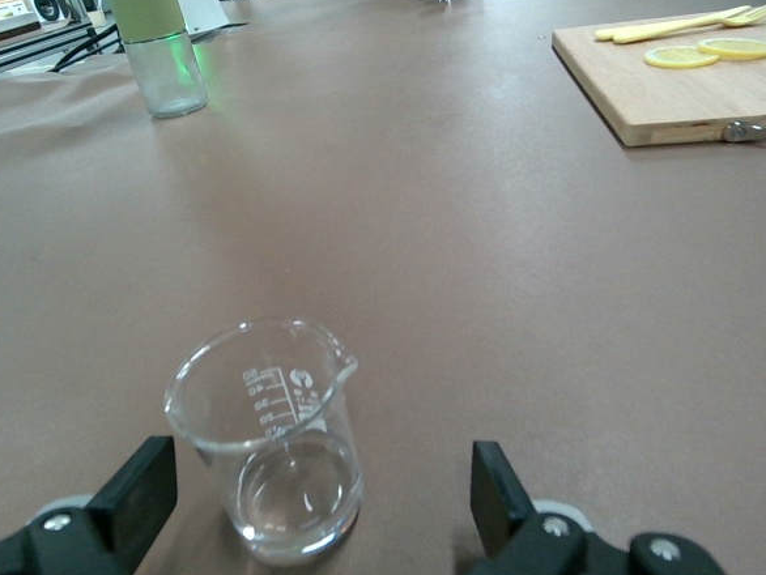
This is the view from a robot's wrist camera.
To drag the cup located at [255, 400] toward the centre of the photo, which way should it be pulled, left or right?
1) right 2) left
1) right
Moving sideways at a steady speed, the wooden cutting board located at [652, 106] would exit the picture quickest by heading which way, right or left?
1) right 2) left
1) right
